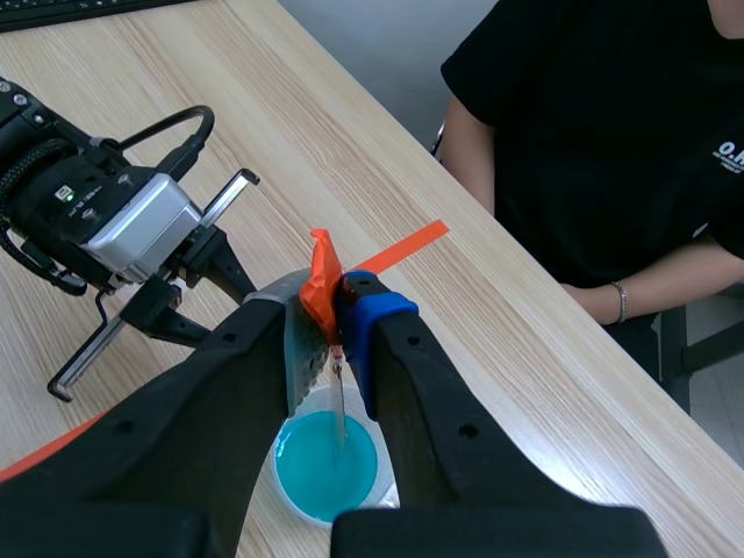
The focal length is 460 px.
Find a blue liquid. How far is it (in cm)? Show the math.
Position in the image: (327, 483)
Opposite edges: (284, 487), (370, 436)
Size in the image = √((370 - 284)² + (487 - 436)²) = 100 px
Physical size ≈ 7.7 cm
Distance from the camera = focal length × physical size / size in the image = 460 × 7.7 / 100 = 35.4 cm
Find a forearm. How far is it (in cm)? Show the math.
Position in the image: (469, 138)
Opposite edges: (442, 156), (493, 155)
Size in the image = √((493 - 442)² + (156 - 155)²) = 51 px
Physical size ≈ 8.0 cm
Distance from the camera = focal length × physical size / size in the image = 460 × 8.0 / 51 = 72.2 cm
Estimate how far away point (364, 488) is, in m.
0.357
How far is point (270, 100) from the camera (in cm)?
58.3
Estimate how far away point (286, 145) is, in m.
0.551
